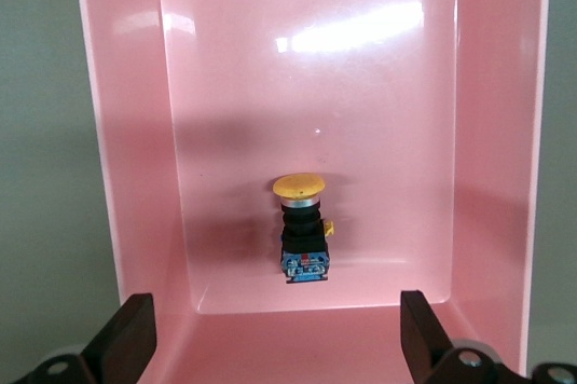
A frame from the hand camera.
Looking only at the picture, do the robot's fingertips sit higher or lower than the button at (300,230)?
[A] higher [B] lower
[B] lower
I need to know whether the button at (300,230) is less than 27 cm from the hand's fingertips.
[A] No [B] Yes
[B] Yes
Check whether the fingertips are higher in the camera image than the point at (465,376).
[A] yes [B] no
[A] yes
